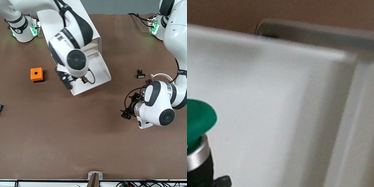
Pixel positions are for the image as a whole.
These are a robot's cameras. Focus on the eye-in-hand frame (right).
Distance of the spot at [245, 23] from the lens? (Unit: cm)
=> 37.6 cm
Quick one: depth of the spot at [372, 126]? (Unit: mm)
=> 268 mm
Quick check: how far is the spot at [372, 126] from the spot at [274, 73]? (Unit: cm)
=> 8.8 cm
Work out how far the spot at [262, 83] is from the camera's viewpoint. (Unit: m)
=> 0.310 m
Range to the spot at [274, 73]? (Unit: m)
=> 0.312 m
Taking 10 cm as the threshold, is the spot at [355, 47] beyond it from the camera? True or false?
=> true
